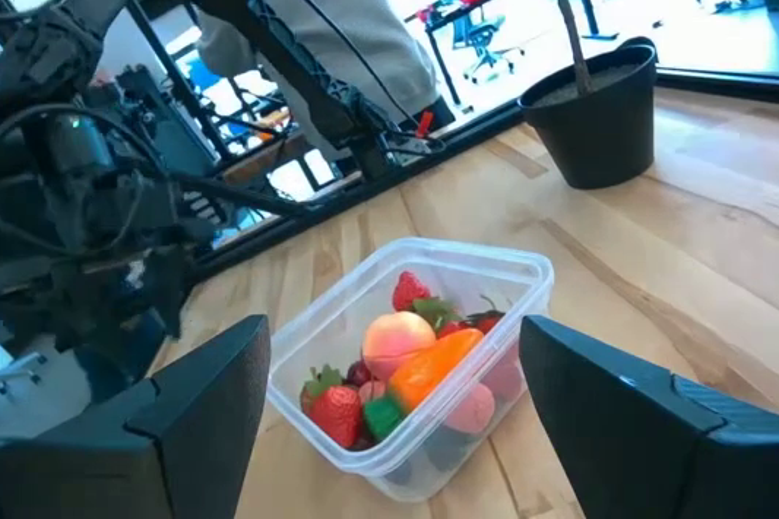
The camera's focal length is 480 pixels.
Advance the TCP 33 centimetres along its approach direction: would it remain short of the round pink-orange fruit? Reply YES or NO.
NO.
What's the gripper-frame vertical offset between the gripper's line and the round pink-orange fruit? In cm, please. Just the number. Use signs: + is up.
-10.6
